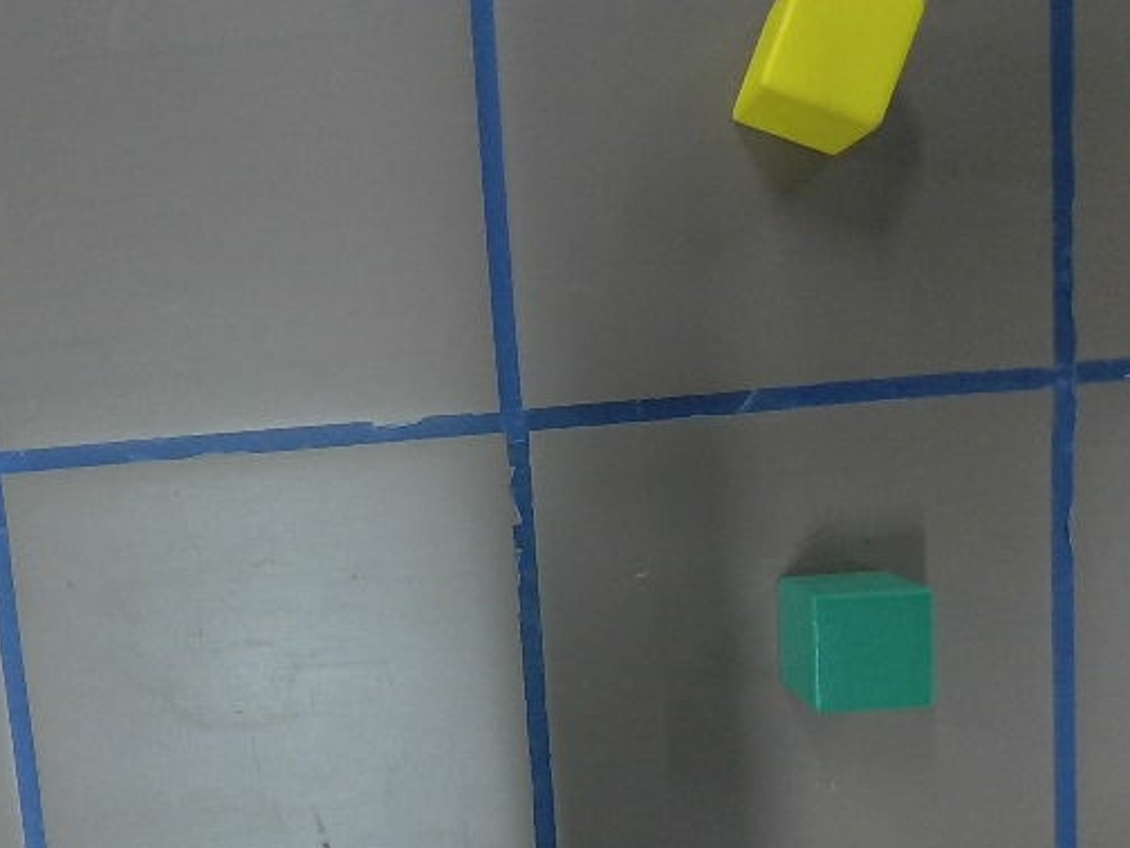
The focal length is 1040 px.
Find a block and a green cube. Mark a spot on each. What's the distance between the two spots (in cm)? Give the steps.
Block: at (826, 68), depth ≈ 39.3 cm
Green cube: at (855, 629), depth ≈ 41.8 cm
Difference across the image ≈ 21.5 cm
Depth difference = 41.8 − 39.3 = 2.5 cm
Straight-line distance = √(difference across the image² + depth difference²) = √(21.5² + 2.5²) = 21.6 cm
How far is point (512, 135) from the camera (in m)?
0.446
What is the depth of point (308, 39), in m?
0.443
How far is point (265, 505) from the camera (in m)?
0.468
